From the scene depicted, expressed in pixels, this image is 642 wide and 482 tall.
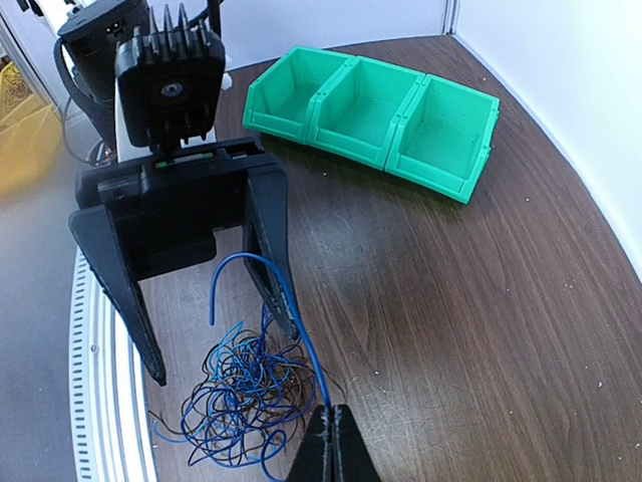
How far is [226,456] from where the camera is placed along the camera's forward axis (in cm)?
30.6

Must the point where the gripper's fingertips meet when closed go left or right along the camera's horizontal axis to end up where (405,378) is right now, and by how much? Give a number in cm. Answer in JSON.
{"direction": "right", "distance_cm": 8.4}

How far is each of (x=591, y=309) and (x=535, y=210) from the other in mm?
165

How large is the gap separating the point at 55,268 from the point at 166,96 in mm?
516

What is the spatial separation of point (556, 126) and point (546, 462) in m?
0.549

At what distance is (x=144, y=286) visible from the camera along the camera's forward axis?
0.414 m

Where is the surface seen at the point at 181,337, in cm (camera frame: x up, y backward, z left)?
(-12.0, -37.8, 17.7)

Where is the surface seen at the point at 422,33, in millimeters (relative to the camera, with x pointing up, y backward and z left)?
(531, -749, -250)

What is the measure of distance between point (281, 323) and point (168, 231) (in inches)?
3.05

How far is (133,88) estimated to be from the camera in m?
0.095

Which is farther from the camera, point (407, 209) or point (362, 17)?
point (362, 17)

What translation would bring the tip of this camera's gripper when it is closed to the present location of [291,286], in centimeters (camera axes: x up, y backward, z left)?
(3.4, -5.3, 1.7)

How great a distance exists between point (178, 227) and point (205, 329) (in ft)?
0.821

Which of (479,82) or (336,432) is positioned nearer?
(336,432)

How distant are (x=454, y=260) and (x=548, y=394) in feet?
0.672

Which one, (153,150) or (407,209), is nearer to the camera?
(153,150)

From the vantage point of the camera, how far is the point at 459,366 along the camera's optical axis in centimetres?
33.9

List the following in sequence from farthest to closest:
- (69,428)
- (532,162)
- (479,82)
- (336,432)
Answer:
(479,82), (532,162), (69,428), (336,432)

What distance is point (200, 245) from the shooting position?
18.3 cm

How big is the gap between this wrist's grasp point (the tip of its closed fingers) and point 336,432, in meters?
0.016

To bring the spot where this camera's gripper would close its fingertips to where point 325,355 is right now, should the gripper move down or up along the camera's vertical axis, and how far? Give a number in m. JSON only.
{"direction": "down", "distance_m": 0.074}

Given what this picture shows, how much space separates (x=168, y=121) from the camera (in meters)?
0.124

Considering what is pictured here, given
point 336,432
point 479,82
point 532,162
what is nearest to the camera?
point 336,432

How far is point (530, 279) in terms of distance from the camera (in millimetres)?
381

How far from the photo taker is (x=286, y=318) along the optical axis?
14.9cm

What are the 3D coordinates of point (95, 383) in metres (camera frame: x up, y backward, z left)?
(-0.187, -0.345, 0.299)

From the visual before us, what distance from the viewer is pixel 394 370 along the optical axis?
0.345 m
